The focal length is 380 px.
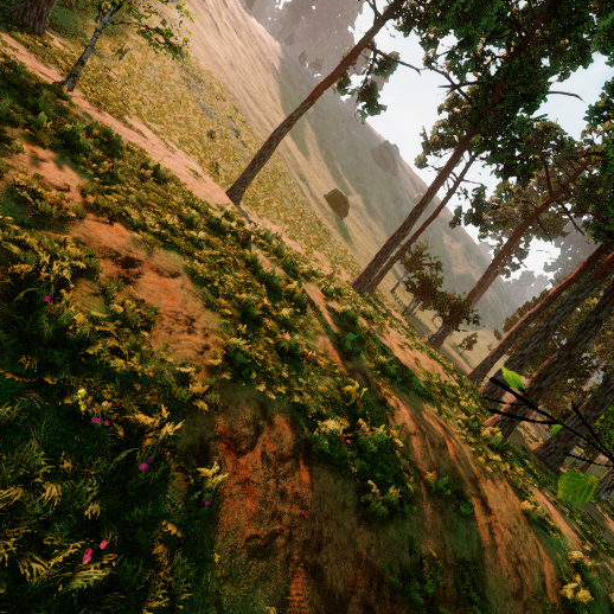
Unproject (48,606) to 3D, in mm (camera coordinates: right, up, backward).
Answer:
(-1945, -2238, -2951)

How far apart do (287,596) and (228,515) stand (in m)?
1.25

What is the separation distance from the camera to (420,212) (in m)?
23.6

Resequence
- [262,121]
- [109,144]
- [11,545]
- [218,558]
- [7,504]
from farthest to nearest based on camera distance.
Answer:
[262,121]
[109,144]
[218,558]
[7,504]
[11,545]

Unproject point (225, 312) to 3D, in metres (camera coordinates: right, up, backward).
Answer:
(-1.50, -0.08, -7.01)

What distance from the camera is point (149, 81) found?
23229 millimetres

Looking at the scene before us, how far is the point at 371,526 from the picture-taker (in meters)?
6.15

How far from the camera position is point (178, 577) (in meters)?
3.77

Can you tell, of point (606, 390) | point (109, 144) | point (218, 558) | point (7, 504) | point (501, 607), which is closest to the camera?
point (7, 504)

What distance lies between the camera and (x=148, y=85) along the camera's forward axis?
22415 mm

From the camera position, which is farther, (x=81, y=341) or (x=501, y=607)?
(x=501, y=607)

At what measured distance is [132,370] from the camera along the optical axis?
4585 millimetres

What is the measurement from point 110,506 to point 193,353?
2260mm

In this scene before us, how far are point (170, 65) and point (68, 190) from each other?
2793cm

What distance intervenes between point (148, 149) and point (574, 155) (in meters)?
38.3

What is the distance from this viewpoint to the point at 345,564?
217 inches

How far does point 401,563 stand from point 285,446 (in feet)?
8.87

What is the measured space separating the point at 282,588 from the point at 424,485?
3.77 m

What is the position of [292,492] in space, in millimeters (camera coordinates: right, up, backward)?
(-209, -2592, -5441)

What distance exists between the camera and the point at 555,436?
64.5 ft

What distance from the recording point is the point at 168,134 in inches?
777

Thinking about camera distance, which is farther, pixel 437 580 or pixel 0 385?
pixel 437 580

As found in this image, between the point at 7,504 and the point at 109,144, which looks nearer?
the point at 7,504
